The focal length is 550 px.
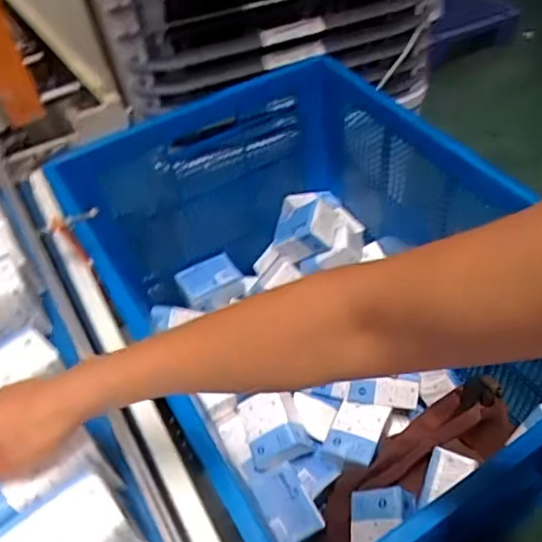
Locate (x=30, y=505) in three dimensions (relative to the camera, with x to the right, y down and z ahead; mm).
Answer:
(-186, 183, 428)

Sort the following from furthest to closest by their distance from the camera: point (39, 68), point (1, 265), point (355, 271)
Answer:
point (39, 68), point (1, 265), point (355, 271)

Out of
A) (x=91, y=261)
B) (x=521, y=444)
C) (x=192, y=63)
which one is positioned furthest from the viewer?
(x=192, y=63)

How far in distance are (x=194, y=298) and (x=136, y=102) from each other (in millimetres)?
385

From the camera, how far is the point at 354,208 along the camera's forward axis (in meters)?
1.206

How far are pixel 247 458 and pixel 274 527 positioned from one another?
13.7 cm

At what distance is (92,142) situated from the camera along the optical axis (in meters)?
0.927

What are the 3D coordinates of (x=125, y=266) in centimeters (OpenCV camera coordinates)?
(-28.2, -0.5, 110.0)

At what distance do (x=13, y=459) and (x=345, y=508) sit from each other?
0.585 metres

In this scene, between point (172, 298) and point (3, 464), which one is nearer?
point (3, 464)

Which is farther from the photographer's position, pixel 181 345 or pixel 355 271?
pixel 181 345

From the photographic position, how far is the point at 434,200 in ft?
3.000

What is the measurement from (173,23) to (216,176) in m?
0.275

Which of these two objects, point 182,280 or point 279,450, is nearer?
point 279,450

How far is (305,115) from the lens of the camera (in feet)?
3.627

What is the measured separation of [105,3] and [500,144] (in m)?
1.583

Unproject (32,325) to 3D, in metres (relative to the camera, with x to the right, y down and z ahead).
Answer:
(-0.264, 0.062, 0.628)

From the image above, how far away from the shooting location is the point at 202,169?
3.528 feet

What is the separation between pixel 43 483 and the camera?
43.6 cm

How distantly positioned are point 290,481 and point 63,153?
635 millimetres

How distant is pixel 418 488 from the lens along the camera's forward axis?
822mm

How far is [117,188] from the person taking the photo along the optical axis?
3.308ft

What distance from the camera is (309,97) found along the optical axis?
1068 millimetres
